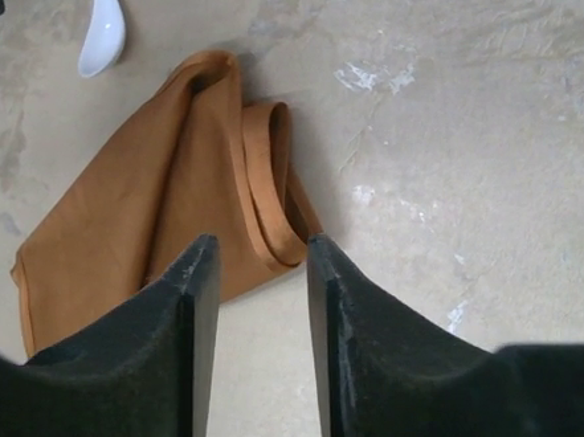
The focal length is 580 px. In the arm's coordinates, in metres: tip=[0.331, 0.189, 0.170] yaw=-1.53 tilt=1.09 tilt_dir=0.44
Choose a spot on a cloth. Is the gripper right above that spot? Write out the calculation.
Cloth: at (188, 176)
Where the gripper would land: (460, 233)
Error right in the image ≈ -0.154 m
Error up in the image ≈ 0.032 m
Image right, in the arm's axes = (cos(yaw), sin(yaw)) = (cos(-1.53), sin(-1.53)) = (0.041, -0.999)
Image up, in the arm's axes = (-sin(yaw), cos(yaw)) = (0.999, 0.041)
Move = error right × image right + error up × image up = -0.154 × (0.041, -0.999) + 0.032 × (0.999, 0.041) = (0.026, 0.155) m
New position = tip + move = (0.331, 0.189) + (0.026, 0.155) = (0.357, 0.344) m
Distance to move = √(0.026² + 0.155²) = 0.157 m
Lined up (within 0.02 m)? 0.157 ≥ 0.02, so no
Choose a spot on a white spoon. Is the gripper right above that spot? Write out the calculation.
White spoon: at (102, 45)
Where the gripper would land: (460, 233)
Error right in the image ≈ -0.239 m
Error up in the image ≈ 0.129 m
Image right, in the arm's axes = (cos(yaw), sin(yaw)) = (cos(-1.53), sin(-1.53)) = (0.041, -0.999)
Image up, in the arm's axes = (-sin(yaw), cos(yaw)) = (0.999, 0.041)
Move = error right × image right + error up × image up = -0.239 × (0.041, -0.999) + 0.129 × (0.999, 0.041) = (0.119, 0.244) m
New position = tip + move = (0.331, 0.189) + (0.119, 0.244) = (0.450, 0.433) m
Distance to move = √(0.119² + 0.244²) = 0.271 m
Lined up (within 0.02 m)? 0.271 ≥ 0.02, so no
